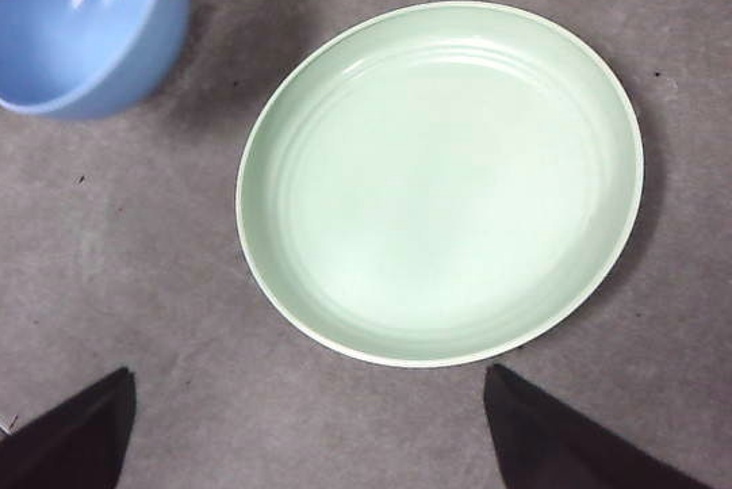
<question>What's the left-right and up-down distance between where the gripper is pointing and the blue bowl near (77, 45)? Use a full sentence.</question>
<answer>In the plane perpendicular to the gripper's axis, the tool must move to align with the blue bowl by 0.148 m left and 0.046 m up.</answer>
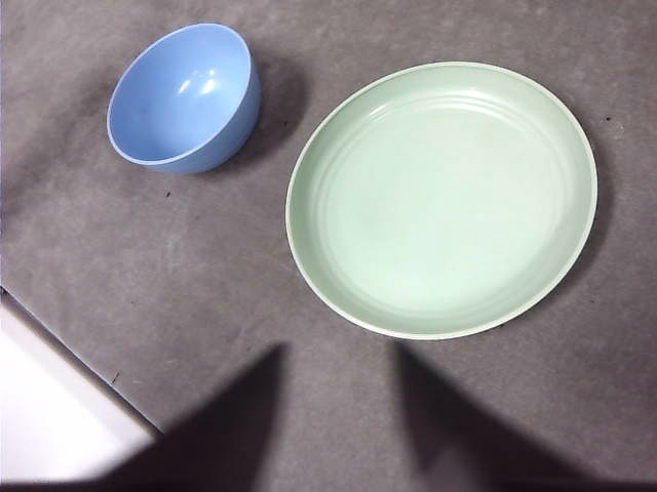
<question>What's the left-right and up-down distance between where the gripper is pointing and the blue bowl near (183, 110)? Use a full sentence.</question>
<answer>In the plane perpendicular to the gripper's axis, the tool must move to align with the blue bowl by 0.140 m left and 0.033 m up.</answer>
